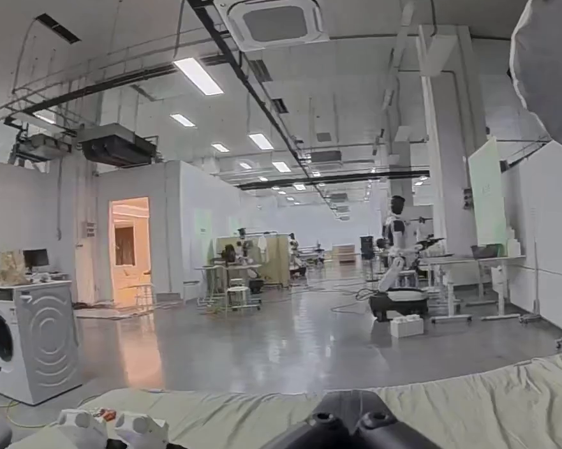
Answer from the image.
**Question:** what is distance of the spot at pixel column 349, row 319 to the camera
Give it in cm. Roughly is fine.
**Answer:** 461

**Question:** what is distance of the spot at pixel column 538, row 430 to the camera
Give it in cm. Roughly is fine.
**Answer:** 62

**Question:** what is distance of the spot at pixel column 127, row 221 to the camera
Give it in cm. Roughly is fine.
**Answer:** 750

**Question:** what is distance of the spot at pixel column 333, row 254 to the camera
Give it in cm. Roughly is fine.
**Answer:** 727

**Question:** what is distance of the spot at pixel column 147, row 308 to the camera
Give it in cm. Roughly is fine.
**Answer:** 650

